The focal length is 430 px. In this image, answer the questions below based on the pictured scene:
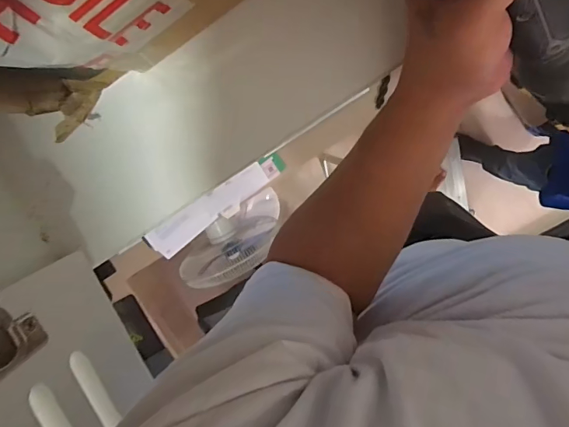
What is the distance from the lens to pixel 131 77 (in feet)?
1.01

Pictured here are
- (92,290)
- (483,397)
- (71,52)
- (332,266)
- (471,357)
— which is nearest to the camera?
(71,52)

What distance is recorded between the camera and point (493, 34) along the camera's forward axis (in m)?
0.20

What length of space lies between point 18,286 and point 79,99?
0.13 metres

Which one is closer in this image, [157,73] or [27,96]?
[27,96]

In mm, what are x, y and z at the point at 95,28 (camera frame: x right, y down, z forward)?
(-89, -88, 201)

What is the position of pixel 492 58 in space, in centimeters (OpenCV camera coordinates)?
(11.1, -8.3, 21.8)

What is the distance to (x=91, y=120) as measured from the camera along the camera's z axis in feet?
1.05

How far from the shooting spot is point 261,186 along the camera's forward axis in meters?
1.30

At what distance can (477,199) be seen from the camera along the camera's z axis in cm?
199.4

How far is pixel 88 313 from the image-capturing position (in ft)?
1.07

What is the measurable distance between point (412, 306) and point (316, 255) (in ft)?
0.31

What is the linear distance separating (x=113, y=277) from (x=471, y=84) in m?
1.38

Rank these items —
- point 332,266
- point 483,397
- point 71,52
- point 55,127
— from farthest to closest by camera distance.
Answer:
point 332,266, point 55,127, point 483,397, point 71,52

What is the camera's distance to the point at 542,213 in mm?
1959

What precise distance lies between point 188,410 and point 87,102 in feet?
0.73

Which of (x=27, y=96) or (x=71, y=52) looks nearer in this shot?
(x=71, y=52)

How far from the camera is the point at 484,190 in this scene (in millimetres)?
1972

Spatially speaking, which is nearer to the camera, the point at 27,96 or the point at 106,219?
the point at 27,96

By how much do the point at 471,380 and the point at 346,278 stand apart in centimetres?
15.2

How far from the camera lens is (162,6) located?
8.34 inches

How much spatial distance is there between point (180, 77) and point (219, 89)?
2.9 cm

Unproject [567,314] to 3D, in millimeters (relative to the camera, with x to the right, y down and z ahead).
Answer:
(204, 71, 311)
